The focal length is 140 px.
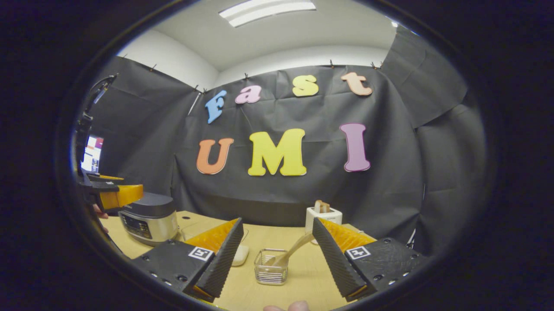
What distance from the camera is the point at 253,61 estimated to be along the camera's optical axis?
171.5 centimetres

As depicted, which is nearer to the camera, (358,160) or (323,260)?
(323,260)

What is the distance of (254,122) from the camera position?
94.8 cm

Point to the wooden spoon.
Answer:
[300,241]

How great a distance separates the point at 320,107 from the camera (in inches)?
31.84

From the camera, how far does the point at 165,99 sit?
0.858 meters

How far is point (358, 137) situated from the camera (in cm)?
67.7

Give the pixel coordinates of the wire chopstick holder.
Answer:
(270,273)

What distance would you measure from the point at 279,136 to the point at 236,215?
61.9cm

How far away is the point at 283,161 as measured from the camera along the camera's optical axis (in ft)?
2.638

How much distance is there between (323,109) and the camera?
2.612 ft

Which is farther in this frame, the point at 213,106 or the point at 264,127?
the point at 213,106

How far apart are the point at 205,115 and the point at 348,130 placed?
1.232m

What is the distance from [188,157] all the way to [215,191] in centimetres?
45.6

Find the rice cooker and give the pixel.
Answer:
[149, 216]

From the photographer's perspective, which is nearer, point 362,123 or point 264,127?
point 362,123

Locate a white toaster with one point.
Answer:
[322, 215]

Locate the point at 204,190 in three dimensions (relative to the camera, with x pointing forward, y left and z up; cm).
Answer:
(90.9, 50.0, -18.0)

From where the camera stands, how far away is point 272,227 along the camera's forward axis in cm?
75.6

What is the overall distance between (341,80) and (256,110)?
716mm

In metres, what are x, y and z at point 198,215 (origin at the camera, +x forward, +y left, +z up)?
(0.865, 0.555, -0.390)
